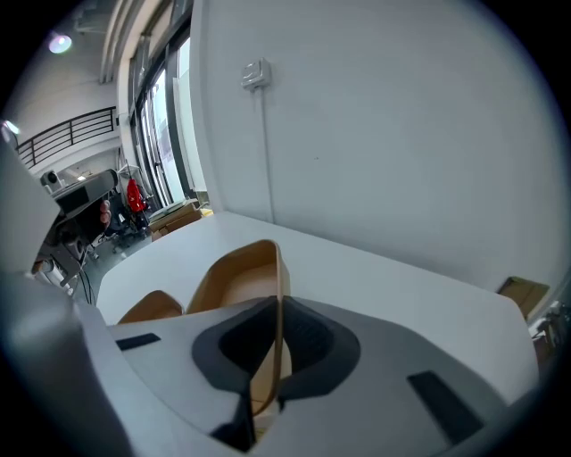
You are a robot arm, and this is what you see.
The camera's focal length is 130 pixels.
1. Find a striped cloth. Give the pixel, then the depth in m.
I can't tell, because I don't see any striped cloth.
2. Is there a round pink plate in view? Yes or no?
no
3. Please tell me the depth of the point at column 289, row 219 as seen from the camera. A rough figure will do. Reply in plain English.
Its depth is about 0.51 m.
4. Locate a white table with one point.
column 393, row 273
